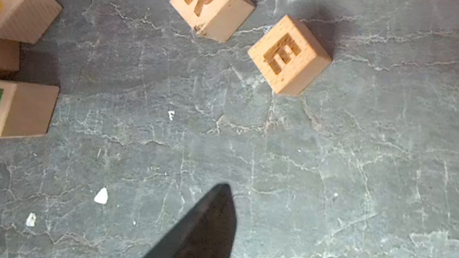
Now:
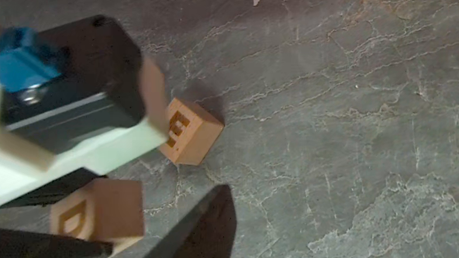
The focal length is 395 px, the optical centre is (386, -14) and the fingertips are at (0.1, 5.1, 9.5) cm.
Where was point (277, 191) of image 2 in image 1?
[383, 159]
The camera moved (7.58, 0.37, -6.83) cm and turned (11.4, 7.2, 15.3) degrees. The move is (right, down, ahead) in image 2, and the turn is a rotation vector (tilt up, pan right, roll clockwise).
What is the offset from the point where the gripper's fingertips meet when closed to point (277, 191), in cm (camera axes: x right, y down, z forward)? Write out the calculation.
In image 1: (383, 159)
Lens distortion: small
Corrected for the turn = (383, 159) rotated by (-11.4, -7.2, -15.3) degrees = (393, 263)
Shift in x = 393 - 277 = 116 px
Pixels from centre = 393 - 386 = 7 px
Depth = (focal length * move right - pixels from centre * move ahead) / shift = (395 * 7.58 - 7 * (-6.83)) / 116 = (2994.1 - (-47.81)) / 116 = 3041.91 / 116 = 26.2 cm
Right of the camera ≈ -7.3 cm
Down from the camera ≈ 12.7 cm
From the fingertips = (right, down, depth) - fingertips = (-7.3, 12.7, 26.2) - (0.1, 5.1, 9.5) = (-7.4, 7.6, 16.7) cm
Between the fingers? no
